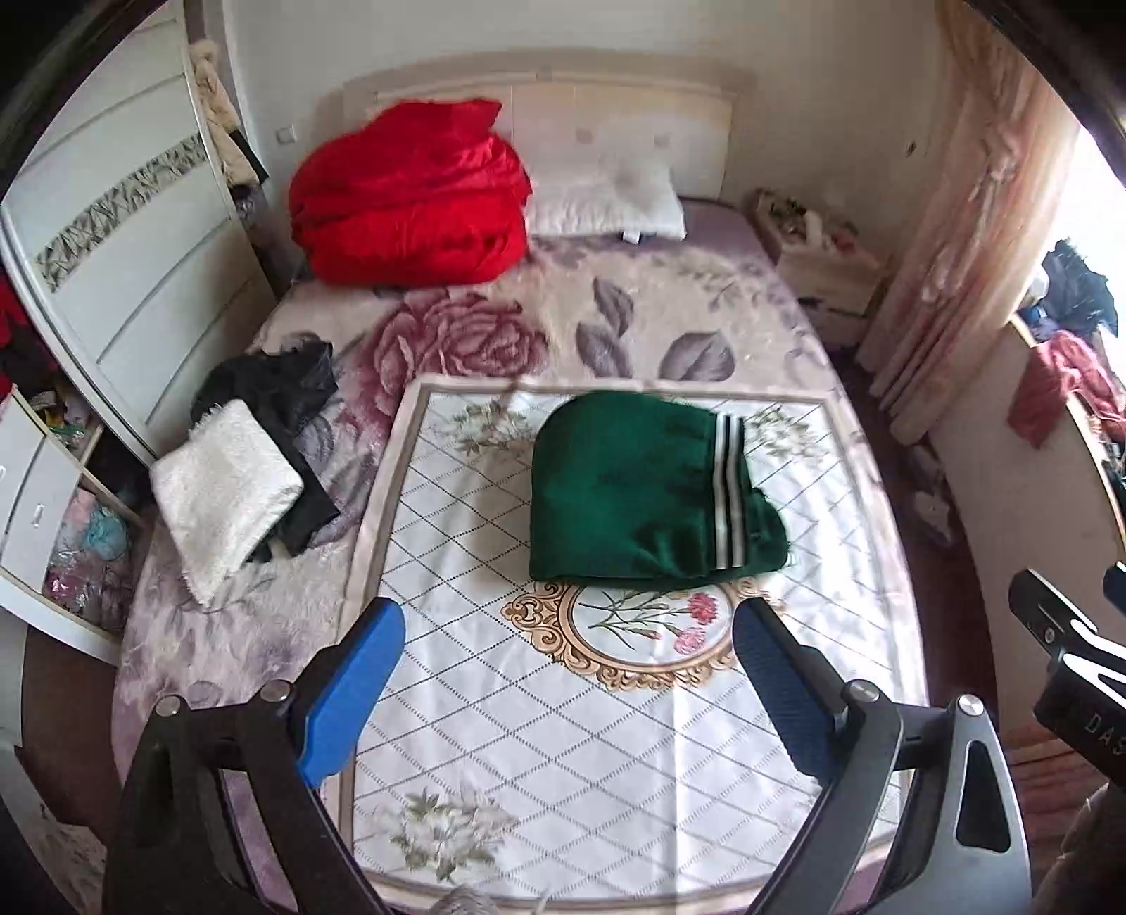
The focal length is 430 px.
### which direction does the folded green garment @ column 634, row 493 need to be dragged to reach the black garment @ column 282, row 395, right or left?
Left.

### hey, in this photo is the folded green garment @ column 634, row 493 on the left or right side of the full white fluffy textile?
Right.

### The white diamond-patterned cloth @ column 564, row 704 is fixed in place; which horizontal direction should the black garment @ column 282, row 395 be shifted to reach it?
Right.

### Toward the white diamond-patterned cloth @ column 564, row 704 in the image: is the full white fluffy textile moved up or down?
Down.

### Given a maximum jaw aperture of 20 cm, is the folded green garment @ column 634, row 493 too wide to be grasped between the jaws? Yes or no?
Yes.

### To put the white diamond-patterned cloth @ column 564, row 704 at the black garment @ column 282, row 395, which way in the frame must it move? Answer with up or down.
Up.

